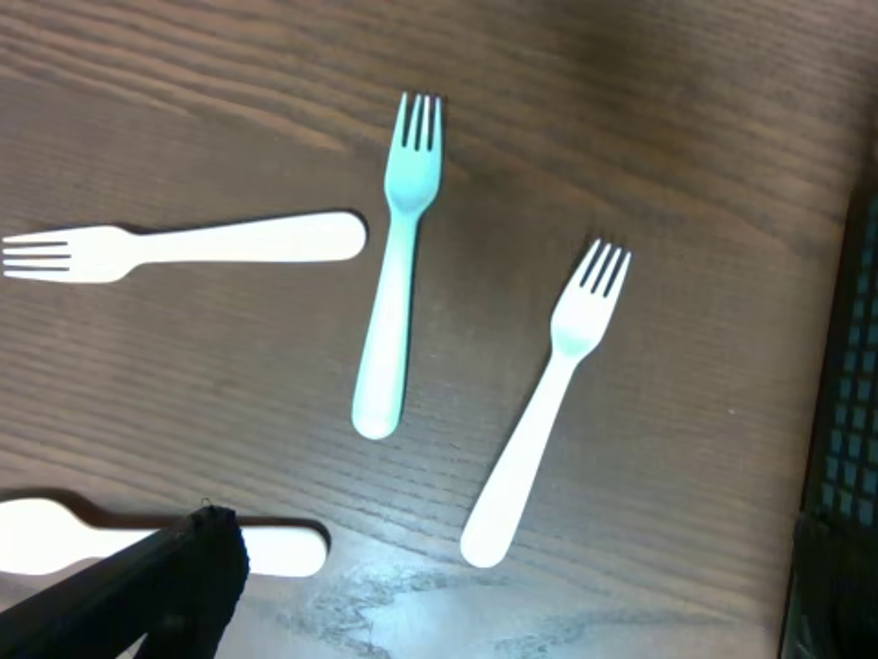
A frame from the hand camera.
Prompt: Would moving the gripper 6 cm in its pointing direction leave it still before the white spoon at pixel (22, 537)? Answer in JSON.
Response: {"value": true}

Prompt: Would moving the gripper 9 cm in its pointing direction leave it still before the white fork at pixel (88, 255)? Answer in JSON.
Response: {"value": true}

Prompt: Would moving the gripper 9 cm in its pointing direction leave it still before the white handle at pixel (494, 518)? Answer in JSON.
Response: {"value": true}

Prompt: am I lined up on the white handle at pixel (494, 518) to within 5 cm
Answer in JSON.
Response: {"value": false}

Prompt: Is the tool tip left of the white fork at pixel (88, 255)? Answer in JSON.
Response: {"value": false}

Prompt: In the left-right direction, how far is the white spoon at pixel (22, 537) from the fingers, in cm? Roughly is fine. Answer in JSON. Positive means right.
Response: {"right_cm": -22}

